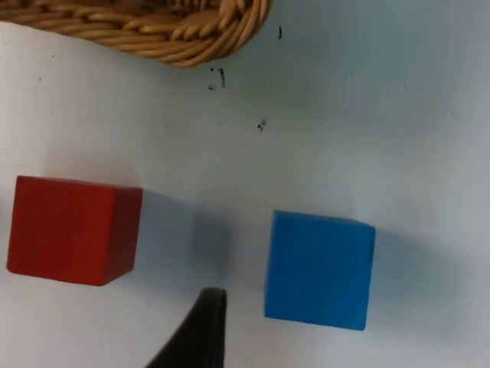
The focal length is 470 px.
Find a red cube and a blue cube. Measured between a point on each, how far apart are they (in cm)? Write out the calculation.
Red cube: pixel (73, 233), depth ≈ 23.1 cm
Blue cube: pixel (320, 256), depth ≈ 22.5 cm
Offset across the image ≈ 12.1 cm
Depth offset = 23.1 − 22.5 = 0.6 cm
Total distance = √(offset across the image² + depth offset²) = √(12.1² + 0.6²) = 12.1 cm
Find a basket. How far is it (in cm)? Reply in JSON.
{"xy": [184, 34], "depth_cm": 22.0}
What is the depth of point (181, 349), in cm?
8.5
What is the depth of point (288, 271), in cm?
22.6
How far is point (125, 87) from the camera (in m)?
0.28
